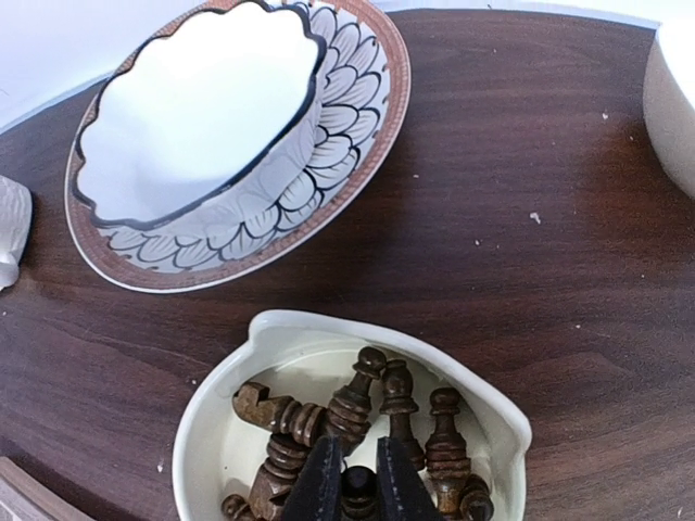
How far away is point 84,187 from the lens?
0.477 feet

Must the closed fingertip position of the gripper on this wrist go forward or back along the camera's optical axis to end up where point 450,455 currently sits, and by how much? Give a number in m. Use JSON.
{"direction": "forward", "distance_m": 0.021}

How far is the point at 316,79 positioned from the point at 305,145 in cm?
2.9

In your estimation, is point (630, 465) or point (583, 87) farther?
point (583, 87)

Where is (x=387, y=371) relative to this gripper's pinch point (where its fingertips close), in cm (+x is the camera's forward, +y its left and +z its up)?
(4.0, -1.1, 1.2)

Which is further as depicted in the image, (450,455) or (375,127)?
(375,127)

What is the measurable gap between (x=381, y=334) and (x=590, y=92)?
0.193m

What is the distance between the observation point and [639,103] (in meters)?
0.169

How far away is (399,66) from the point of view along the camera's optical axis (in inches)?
5.99

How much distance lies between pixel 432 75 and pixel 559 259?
126 mm

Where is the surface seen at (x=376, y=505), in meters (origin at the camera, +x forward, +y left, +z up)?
(0.073, -0.005, -0.058)

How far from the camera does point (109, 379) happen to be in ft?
0.560

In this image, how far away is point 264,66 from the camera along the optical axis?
180mm

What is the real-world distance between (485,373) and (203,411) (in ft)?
0.377

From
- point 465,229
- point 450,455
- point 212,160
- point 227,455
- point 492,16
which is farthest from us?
point 492,16

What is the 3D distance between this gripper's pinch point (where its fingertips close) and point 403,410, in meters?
0.037

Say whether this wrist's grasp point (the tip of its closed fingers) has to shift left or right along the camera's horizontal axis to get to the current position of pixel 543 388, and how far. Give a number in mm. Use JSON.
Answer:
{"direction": "right", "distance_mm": 80}

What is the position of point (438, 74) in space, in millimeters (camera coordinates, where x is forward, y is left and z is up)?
(194, -50, 107)

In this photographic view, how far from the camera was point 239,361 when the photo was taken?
0.402ft

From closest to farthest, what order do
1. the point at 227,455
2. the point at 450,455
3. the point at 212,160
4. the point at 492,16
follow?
the point at 450,455
the point at 227,455
the point at 212,160
the point at 492,16

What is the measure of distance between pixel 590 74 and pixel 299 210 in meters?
0.199

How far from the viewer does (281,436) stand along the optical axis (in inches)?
5.02

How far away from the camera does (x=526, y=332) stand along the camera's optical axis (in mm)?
146

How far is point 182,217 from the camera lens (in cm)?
12.6

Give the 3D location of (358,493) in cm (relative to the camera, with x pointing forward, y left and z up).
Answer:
(7.5, -0.1, -5.6)

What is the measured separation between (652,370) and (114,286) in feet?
0.957
